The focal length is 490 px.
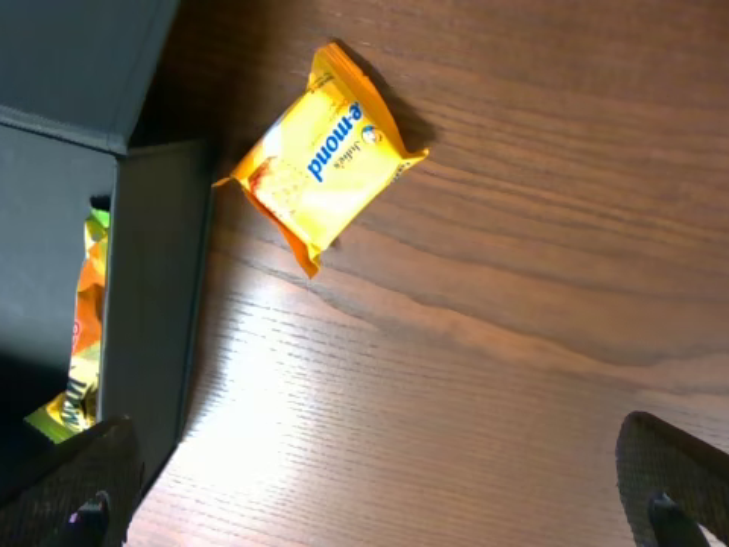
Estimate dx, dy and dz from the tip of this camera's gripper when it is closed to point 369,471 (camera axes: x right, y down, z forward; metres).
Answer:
(0.002, 0.077, 0.182)

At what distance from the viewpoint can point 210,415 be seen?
0.897 ft

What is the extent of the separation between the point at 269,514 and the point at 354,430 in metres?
0.080

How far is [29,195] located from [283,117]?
0.455 ft

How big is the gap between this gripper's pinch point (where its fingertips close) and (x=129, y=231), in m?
0.118

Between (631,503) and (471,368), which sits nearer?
(631,503)

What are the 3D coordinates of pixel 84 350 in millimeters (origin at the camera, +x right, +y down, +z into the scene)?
(-123, 34, 217)

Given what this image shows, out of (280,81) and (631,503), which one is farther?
(280,81)

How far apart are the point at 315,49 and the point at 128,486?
180mm

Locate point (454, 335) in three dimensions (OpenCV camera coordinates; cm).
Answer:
(4.5, 3.1, 24.7)

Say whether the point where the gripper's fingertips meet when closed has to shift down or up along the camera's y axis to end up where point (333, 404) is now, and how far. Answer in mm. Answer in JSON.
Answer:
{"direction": "down", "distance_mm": 36}

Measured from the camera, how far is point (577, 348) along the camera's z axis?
24.3cm

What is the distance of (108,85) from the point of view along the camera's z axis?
0.490 ft

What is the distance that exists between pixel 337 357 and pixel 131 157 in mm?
142

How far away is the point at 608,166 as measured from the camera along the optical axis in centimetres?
21.5

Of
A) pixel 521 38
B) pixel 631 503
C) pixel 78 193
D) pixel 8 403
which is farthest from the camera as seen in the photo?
pixel 8 403

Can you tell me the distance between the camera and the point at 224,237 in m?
0.240

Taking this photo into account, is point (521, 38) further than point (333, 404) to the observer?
No

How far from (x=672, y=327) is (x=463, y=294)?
0.336 ft

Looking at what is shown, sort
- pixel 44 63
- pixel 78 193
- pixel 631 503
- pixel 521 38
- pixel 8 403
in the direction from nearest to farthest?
pixel 631 503, pixel 44 63, pixel 521 38, pixel 78 193, pixel 8 403

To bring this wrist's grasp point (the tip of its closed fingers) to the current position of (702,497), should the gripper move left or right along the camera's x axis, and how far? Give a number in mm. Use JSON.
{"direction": "right", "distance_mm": 46}

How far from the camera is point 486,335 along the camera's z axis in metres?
0.245

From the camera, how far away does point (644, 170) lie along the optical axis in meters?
0.214

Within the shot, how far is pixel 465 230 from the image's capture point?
22.9cm

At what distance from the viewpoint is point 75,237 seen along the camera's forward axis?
24.4cm

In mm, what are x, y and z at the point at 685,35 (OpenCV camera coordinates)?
(131, -97, 196)

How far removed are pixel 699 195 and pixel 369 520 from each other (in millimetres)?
242
